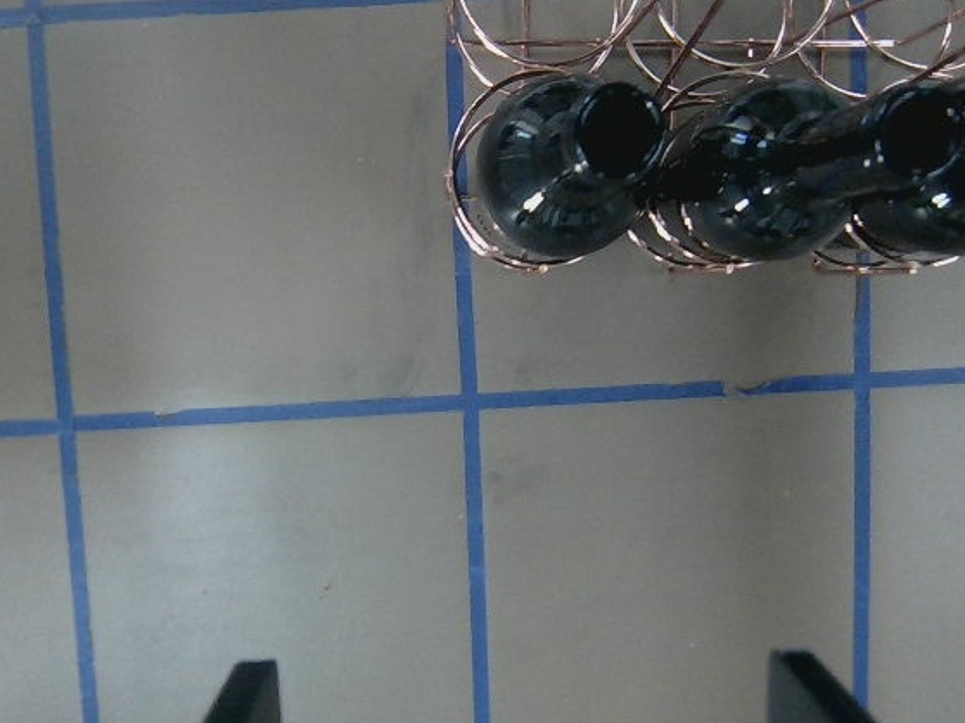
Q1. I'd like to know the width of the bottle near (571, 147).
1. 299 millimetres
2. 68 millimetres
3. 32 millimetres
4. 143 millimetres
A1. 2

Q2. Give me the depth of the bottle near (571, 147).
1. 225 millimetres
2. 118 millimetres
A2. 1

